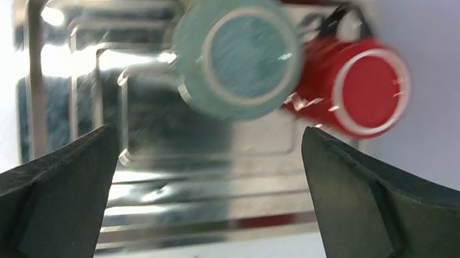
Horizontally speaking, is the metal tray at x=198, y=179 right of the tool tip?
No.
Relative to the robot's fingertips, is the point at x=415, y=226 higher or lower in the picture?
The point at x=415, y=226 is lower in the picture.
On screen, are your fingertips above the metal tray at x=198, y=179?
Yes.
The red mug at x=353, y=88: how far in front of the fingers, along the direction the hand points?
The red mug at x=353, y=88 is 9.4 centimeters ahead.
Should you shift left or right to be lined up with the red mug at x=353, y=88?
Looks like right.
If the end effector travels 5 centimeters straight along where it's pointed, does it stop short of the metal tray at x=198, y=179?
Yes.
